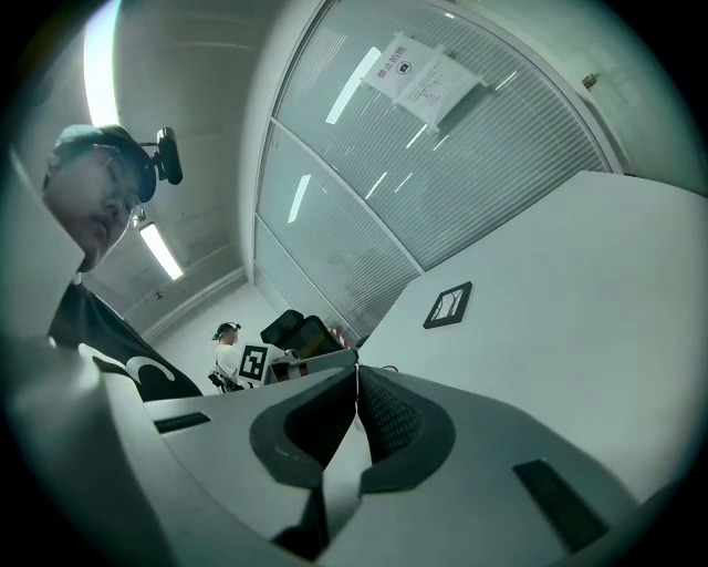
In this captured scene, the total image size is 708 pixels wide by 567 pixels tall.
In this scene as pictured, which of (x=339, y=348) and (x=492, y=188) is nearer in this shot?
(x=492, y=188)

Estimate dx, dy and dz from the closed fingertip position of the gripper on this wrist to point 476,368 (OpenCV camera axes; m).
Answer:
(0.200, 0.084, 0.112)

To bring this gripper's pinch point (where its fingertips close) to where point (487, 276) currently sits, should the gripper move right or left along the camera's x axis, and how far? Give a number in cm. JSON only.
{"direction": "right", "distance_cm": 37.3}

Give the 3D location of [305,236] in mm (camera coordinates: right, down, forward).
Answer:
(-452, -418, 1442)

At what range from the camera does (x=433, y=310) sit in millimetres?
463

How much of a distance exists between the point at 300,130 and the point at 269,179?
0.635 m

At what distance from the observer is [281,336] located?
1128 millimetres

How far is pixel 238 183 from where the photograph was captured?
5.455 feet

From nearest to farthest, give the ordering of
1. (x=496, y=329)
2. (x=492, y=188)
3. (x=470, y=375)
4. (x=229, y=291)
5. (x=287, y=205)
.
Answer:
(x=470, y=375) < (x=496, y=329) < (x=492, y=188) < (x=287, y=205) < (x=229, y=291)

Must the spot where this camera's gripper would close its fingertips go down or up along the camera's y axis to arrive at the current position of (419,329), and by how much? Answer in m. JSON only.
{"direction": "down", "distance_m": 0.083}

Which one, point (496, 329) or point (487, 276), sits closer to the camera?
point (496, 329)

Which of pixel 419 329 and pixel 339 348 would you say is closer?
pixel 419 329

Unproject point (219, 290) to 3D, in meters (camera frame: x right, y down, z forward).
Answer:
(-2.928, 0.166, 3.010)

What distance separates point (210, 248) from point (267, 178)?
2561 mm

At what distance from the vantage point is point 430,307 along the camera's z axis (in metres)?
0.523

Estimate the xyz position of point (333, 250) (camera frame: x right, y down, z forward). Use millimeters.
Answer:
(-183, -260, 1332)

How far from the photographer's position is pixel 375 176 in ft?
2.713

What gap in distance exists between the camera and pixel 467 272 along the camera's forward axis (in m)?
0.508

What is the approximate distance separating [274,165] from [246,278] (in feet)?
9.586

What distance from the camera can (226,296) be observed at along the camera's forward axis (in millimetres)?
3030

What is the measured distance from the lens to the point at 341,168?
907 mm

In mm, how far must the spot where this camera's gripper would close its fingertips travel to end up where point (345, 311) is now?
1600

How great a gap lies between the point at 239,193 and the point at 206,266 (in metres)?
1.894

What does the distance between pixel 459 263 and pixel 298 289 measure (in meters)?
1.881

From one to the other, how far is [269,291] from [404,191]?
288.9 centimetres

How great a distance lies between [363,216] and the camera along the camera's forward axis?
1.003m

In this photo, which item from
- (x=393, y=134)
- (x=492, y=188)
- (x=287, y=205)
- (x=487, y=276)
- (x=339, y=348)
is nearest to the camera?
(x=487, y=276)
